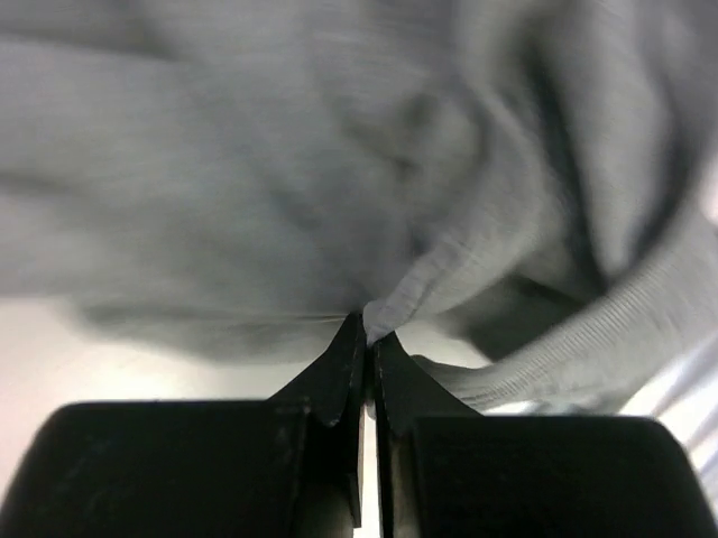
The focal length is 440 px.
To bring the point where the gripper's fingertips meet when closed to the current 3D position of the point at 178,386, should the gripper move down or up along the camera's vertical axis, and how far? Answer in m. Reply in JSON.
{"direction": "down", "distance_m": 0.026}

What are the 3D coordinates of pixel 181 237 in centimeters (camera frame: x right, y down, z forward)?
(-5.7, -1.0, 13.6)

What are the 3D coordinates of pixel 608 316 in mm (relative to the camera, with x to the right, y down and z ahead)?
(78, 15, 139)

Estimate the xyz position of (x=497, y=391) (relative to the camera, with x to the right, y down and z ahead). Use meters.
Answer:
(0.041, 0.037, 0.133)

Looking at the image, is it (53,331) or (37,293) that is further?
(53,331)

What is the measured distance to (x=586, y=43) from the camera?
0.126 meters

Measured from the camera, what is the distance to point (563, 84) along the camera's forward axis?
0.426ft

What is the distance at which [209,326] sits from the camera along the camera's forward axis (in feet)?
0.508

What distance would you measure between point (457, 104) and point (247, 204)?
0.236 ft

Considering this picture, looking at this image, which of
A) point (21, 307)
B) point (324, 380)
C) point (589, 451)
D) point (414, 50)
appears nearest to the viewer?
point (589, 451)

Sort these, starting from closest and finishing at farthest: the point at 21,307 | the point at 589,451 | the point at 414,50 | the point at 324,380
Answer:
the point at 589,451 < the point at 324,380 < the point at 414,50 < the point at 21,307

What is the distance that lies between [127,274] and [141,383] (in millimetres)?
52

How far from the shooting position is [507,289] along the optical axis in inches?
6.06

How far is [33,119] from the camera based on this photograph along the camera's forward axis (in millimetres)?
117

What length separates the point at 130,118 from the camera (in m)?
0.123

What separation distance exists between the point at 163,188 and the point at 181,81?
0.103ft

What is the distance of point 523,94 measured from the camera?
0.440 ft

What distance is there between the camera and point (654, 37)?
134mm

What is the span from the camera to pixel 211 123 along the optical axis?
12.8 centimetres

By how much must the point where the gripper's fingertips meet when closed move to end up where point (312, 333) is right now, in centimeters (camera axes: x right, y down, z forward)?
(-2.0, 0.4, 0.9)

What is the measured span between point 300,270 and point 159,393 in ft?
0.256

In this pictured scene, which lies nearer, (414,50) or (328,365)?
(328,365)

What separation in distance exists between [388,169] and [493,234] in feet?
0.128

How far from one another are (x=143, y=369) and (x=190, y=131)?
3.67 inches

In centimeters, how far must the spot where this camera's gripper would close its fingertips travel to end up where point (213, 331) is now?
5.6

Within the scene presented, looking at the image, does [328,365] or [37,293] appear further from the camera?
[37,293]

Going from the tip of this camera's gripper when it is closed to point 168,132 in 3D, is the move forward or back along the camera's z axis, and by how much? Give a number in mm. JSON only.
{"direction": "back", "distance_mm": 23}
